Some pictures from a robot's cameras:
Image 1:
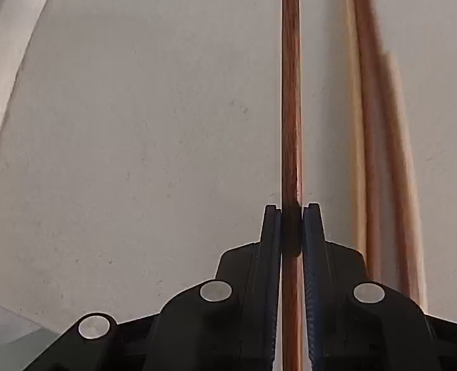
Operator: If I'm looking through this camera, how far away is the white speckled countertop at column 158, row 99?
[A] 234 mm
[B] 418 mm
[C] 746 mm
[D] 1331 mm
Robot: A
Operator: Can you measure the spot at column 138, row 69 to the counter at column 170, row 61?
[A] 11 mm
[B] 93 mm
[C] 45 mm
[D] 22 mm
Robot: D
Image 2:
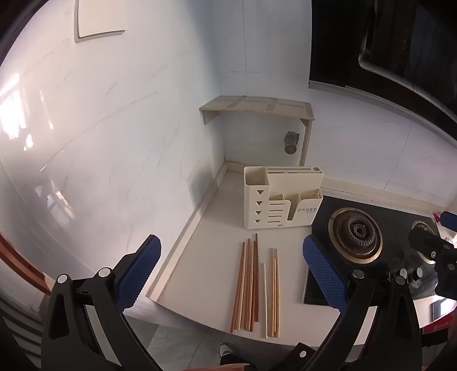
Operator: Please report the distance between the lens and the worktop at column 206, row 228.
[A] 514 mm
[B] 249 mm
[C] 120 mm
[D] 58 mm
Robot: A
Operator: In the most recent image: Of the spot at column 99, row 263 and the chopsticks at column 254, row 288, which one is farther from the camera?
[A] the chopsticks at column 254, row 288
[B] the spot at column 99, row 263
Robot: A
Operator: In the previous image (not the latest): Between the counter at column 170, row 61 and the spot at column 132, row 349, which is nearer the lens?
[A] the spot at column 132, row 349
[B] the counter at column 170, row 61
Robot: A
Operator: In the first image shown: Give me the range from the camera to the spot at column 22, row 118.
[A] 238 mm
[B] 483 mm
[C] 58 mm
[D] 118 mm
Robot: A
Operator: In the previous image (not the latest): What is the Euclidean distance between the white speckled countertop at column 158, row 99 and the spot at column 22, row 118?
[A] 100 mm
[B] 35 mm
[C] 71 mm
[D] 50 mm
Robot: A
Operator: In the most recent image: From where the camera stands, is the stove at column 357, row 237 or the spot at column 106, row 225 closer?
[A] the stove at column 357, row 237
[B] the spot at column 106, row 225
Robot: B
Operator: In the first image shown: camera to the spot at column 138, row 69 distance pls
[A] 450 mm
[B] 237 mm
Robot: B
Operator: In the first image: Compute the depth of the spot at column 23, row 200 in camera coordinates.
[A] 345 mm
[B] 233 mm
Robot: B
